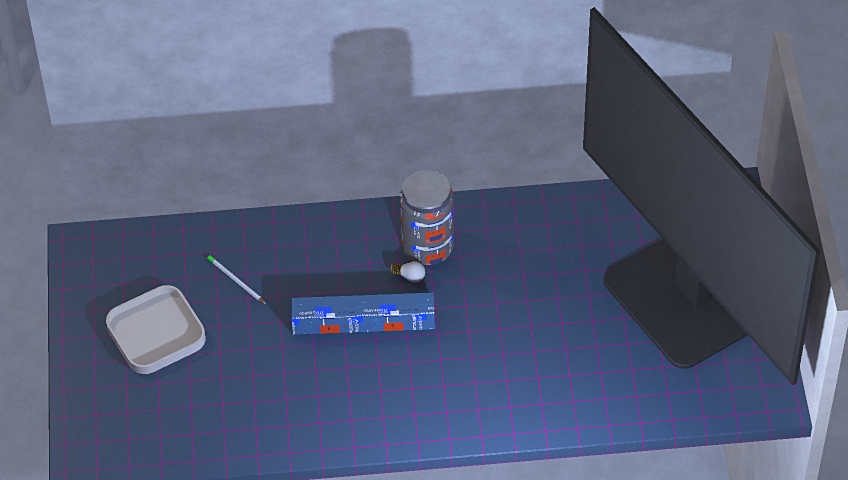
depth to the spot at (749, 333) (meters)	3.9
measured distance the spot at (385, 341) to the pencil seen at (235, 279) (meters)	0.3
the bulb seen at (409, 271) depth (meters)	4.1
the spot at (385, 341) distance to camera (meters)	4.1
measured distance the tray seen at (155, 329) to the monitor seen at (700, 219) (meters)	0.9
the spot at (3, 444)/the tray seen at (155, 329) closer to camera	tray seen at (155, 329)
